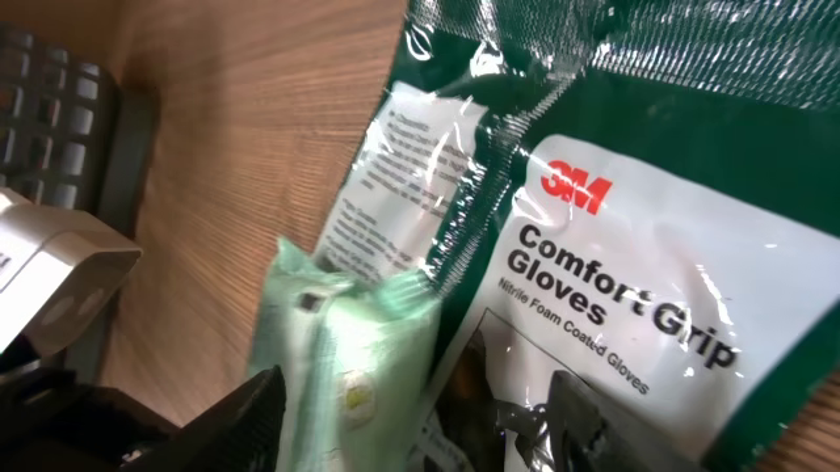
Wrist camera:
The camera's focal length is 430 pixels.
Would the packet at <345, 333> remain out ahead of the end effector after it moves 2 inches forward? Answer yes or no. no
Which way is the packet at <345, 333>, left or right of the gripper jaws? left
